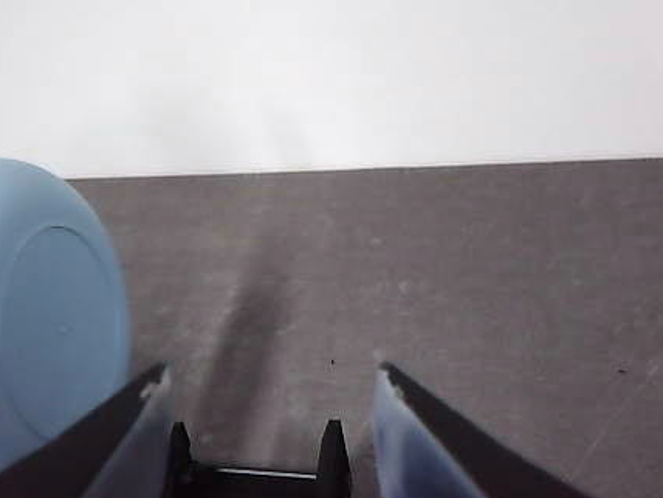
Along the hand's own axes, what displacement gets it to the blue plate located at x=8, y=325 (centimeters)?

left by 12; down by 8; forward by 18

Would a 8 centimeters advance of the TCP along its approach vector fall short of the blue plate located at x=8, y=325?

yes

